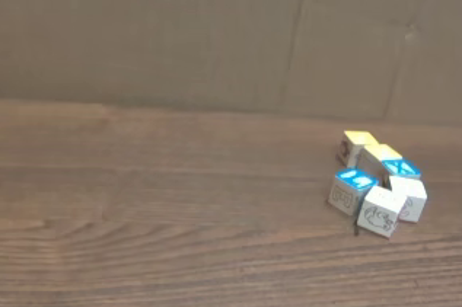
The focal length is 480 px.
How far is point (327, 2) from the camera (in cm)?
56.9
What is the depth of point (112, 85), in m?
0.608
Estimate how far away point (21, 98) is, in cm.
61.2
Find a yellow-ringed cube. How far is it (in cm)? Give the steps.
Position in the image: (359, 138)
Edge pixels: (339, 159), (366, 131)
Span in pixels = √((366 - 339)² + (159 - 131)²) = 39 px
True span ≈ 4.3 cm
Distance = focal length · true span / span in pixels = 480 · 4.3 / 39 = 52.9 cm
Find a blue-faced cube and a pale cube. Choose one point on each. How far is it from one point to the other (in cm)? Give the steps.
Blue-faced cube: at (351, 184), depth ≈ 42.7 cm
Pale cube: at (385, 202), depth ≈ 40.4 cm
Gap across the image ≈ 2.6 cm
Depth gap = 42.7 - 40.4 = 2.3 cm
Total distance = √(gap across the image² + depth gap²) = √(2.6² + 2.3²) = 3.5 cm
